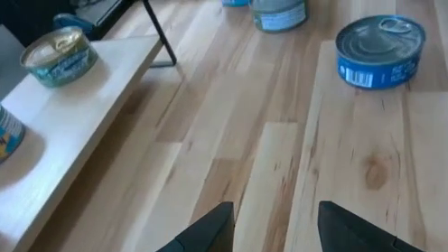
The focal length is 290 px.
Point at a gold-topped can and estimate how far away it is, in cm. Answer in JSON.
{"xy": [59, 58], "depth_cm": 35.4}
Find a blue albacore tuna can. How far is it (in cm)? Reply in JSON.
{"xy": [380, 41], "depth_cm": 29.6}
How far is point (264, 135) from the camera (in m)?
0.298
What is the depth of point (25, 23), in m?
2.700
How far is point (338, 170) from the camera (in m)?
0.254
